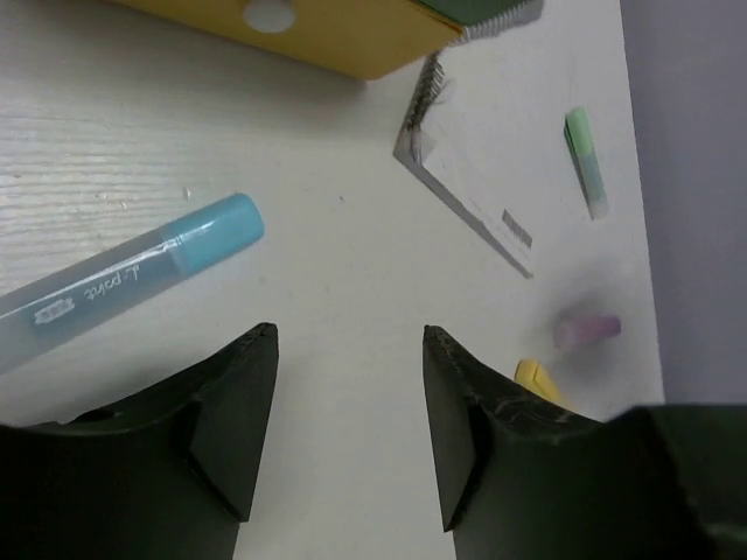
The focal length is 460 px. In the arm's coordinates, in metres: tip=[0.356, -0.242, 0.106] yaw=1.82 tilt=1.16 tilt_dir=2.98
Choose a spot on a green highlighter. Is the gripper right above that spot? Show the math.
Green highlighter: pixel (579, 139)
Spot straight below the gripper: (224, 335)
Gap right in the picture ≈ 0.353 m
Gap up in the picture ≈ 0.196 m
Picture right, in the arm's axes = (cos(yaw), sin(yaw)) = (cos(1.82), sin(1.82)) = (-0.247, 0.969)
Picture up, in the arm's axes = (-sin(yaw), cos(yaw)) = (-0.969, -0.247)
Move = gap right × picture right + gap up × picture up = 0.353 × (-0.247, 0.969) + 0.196 × (-0.969, -0.247) = (-0.277, 0.294) m
Target = tip + move = (0.356, -0.242) + (-0.277, 0.294) = (0.079, 0.052) m
Length of the move = √((-0.277)² + 0.294²) = 0.404 m
Lined up (within 0.02 m)? 0.404 ≥ 0.02, so no
